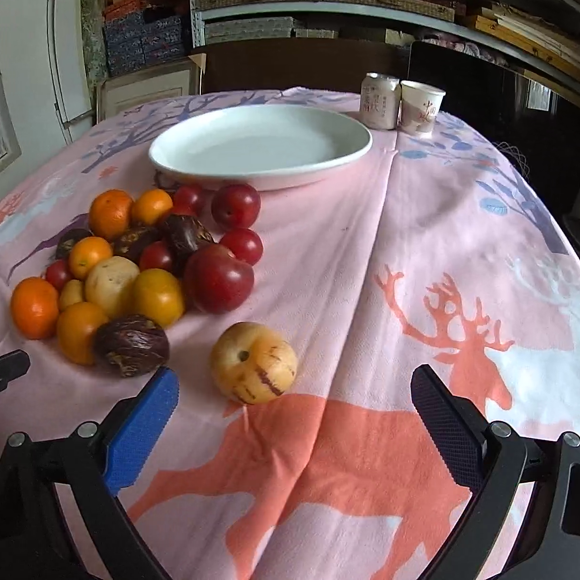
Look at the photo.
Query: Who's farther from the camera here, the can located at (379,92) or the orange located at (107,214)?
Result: can
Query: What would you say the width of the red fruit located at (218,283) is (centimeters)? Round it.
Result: 4
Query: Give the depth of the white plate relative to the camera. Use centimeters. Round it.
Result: 33
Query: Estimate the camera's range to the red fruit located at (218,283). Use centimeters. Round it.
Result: 15
